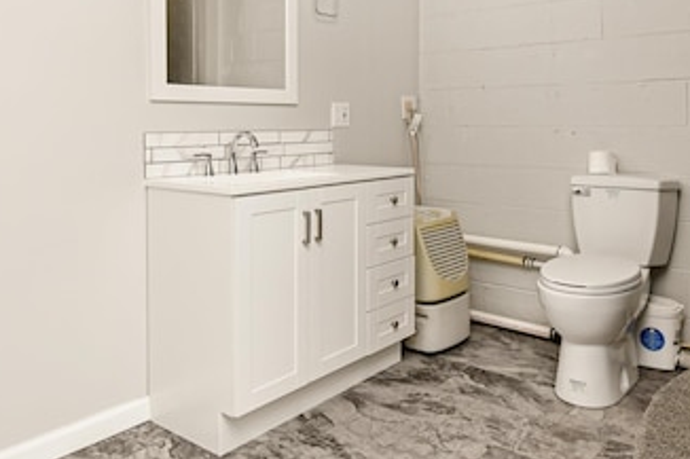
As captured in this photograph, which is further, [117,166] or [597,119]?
[597,119]

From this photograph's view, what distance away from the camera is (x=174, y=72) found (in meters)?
2.31

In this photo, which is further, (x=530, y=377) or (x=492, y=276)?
(x=492, y=276)

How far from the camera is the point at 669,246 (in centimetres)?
262

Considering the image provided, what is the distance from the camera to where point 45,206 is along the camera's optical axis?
2.07 metres

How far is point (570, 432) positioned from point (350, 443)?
28.6 inches

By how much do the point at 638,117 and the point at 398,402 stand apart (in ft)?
5.24

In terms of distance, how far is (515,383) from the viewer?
8.32ft

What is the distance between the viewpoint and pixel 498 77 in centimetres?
310

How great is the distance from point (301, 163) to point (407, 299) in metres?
0.75

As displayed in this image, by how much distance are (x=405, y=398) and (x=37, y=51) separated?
1715 mm

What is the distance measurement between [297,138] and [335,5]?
2.24 ft

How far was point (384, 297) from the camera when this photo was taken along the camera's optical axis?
258cm

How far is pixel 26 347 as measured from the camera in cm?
209

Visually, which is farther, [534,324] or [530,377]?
[534,324]

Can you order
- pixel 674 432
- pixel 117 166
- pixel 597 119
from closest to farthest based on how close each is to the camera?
pixel 674 432, pixel 117 166, pixel 597 119

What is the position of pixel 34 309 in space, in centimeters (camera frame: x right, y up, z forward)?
(-93, -23, 209)

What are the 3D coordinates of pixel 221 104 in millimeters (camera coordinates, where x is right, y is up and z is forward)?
(-471, 496, 2489)

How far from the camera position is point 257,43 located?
2.61 metres

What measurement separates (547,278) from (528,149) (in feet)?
3.10

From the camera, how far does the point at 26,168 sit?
2009 millimetres

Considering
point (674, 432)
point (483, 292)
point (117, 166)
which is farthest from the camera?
point (483, 292)

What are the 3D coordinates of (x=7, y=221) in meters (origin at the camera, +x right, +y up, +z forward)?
(-0.98, 0.04, 2.00)
